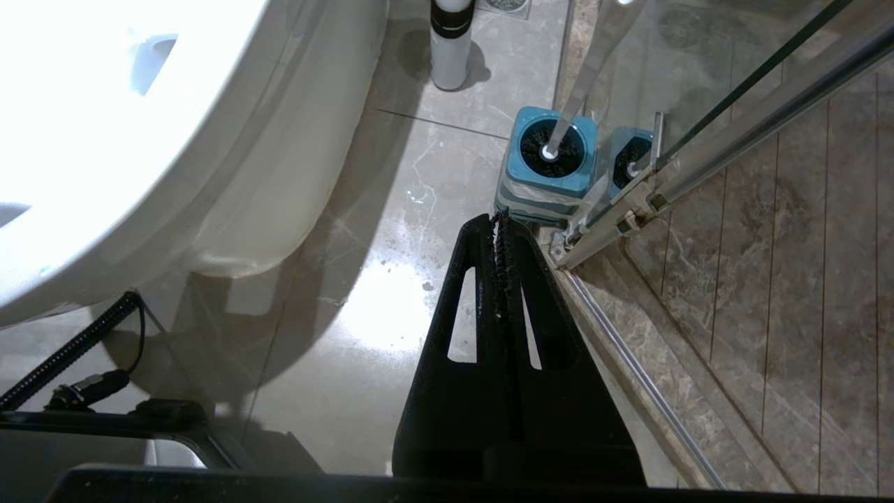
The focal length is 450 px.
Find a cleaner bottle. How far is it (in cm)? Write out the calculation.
Pixel: (445, 53)
Opposite edges: (430, 45), (470, 45)
Span in pixels = 470 - 430 = 40 px
Real span ≈ 5.5 cm
Distance from the camera = focal length · real span / span in pixels = 450 · 5.5 / 40 = 61.9 cm
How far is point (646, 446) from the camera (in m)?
0.573
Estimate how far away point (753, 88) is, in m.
0.252
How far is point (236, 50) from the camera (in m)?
0.295
